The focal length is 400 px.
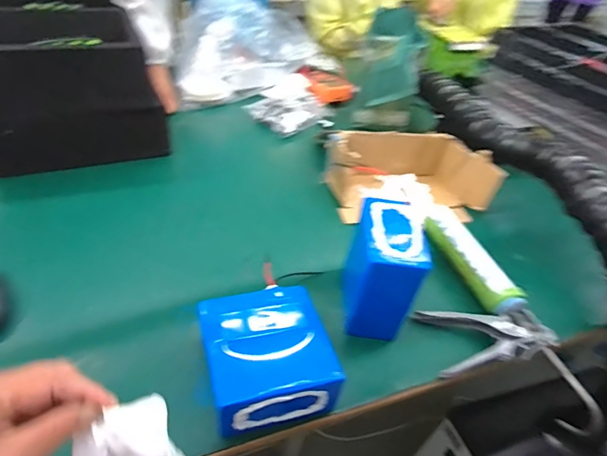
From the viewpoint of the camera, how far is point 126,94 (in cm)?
82.1

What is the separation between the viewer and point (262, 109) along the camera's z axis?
3.570ft

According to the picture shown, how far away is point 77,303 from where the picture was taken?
1.855ft

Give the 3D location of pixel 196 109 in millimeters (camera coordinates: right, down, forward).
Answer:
(-296, -318, 1092)

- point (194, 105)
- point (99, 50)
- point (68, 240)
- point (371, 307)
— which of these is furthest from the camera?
point (194, 105)

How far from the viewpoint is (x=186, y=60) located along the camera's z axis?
1.17 metres

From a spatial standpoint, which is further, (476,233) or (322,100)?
(322,100)

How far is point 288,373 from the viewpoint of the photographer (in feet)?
1.44

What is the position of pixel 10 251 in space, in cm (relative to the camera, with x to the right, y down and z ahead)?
(-46.3, 3.7, 59.1)

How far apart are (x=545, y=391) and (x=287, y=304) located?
721mm

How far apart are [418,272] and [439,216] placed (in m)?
0.31

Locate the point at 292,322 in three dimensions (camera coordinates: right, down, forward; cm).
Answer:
(-1.5, 11.7, 48.5)

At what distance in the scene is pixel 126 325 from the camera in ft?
1.81

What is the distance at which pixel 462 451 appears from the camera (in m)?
0.79

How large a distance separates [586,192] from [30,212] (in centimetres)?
100.3

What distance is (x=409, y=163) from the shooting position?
944 millimetres

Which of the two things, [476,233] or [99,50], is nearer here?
[99,50]

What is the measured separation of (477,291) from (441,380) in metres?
0.17

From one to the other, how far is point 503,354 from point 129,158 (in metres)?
0.82

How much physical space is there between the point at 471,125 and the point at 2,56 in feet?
3.03

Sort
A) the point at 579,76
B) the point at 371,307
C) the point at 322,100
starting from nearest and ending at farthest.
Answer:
the point at 371,307, the point at 579,76, the point at 322,100

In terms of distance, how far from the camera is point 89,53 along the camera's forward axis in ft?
2.45

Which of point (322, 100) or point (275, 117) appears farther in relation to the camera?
point (322, 100)
